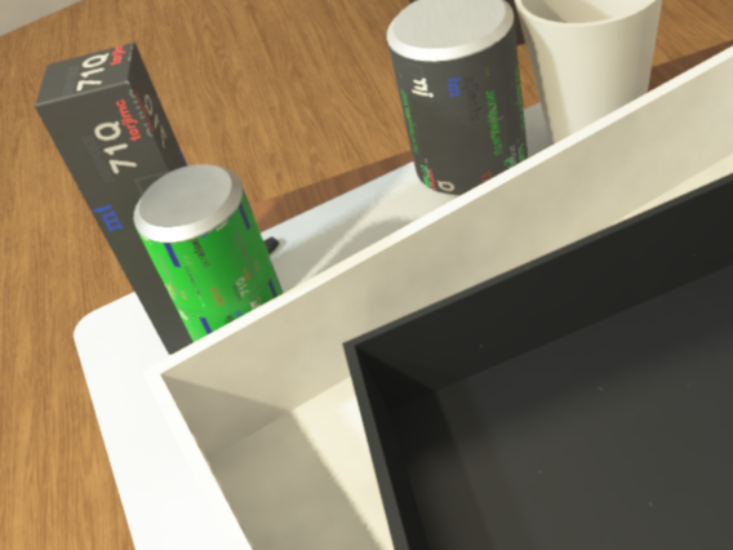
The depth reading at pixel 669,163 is 21 inches.
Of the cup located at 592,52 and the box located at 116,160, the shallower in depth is the box.
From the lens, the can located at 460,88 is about 20 inches away.
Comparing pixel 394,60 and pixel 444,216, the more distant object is pixel 394,60.
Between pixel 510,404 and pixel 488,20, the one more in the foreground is pixel 510,404.
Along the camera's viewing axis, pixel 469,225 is 19 inches out.
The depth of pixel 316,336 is 18 inches.
